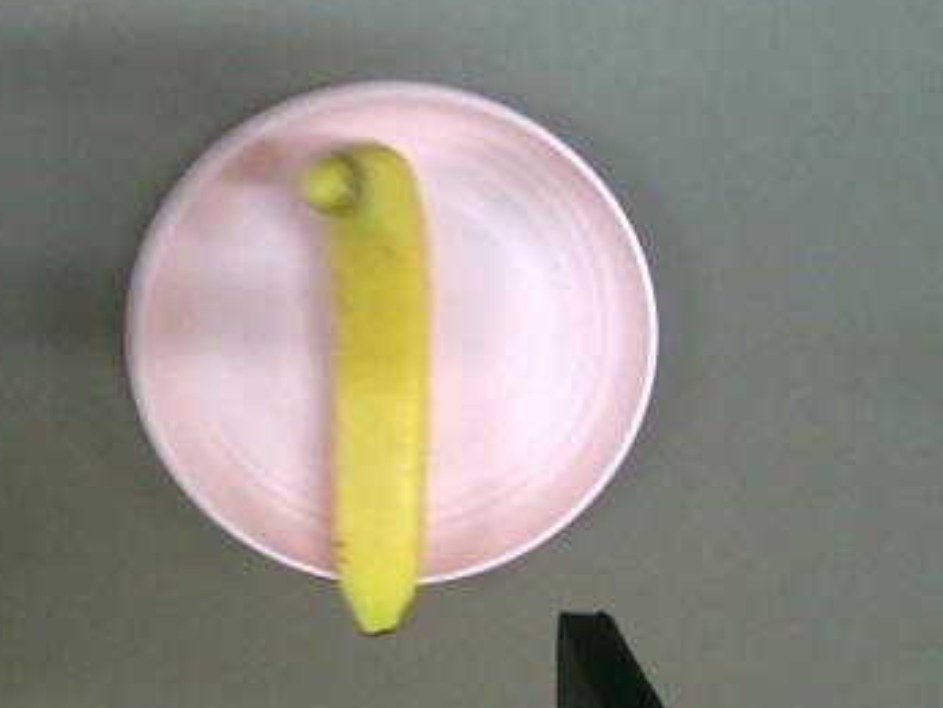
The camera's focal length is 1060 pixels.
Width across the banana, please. Roughly 3.5 cm
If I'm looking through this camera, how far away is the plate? Roughly 40.6 cm
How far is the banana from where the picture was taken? Roughly 37.7 cm
